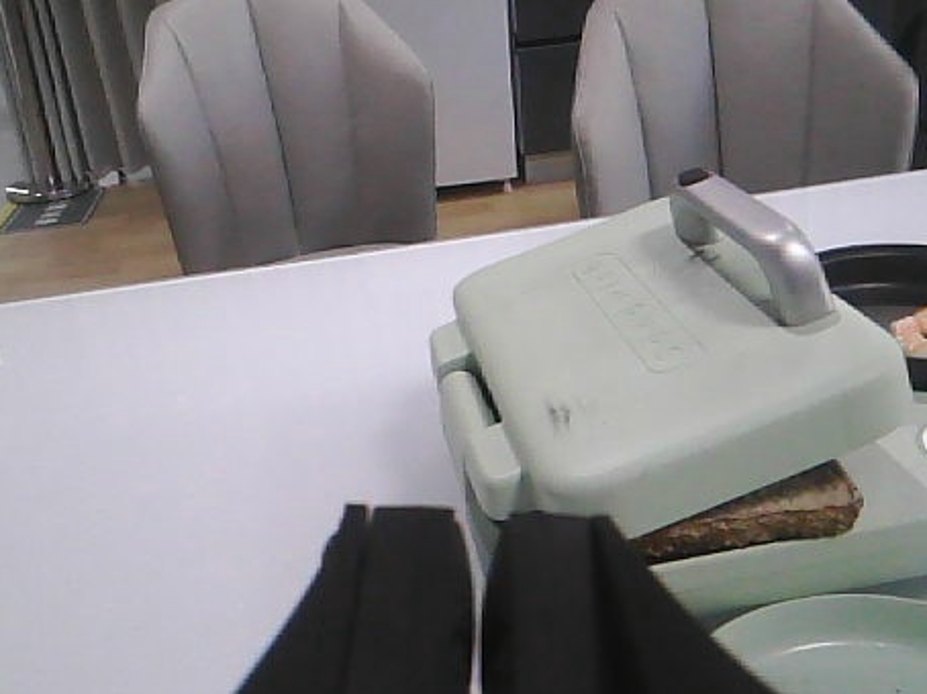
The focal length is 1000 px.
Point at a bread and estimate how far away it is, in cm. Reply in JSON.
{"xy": [817, 503], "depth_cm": 41.9}
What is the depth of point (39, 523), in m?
0.59
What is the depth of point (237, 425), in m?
0.67
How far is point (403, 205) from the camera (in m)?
1.78
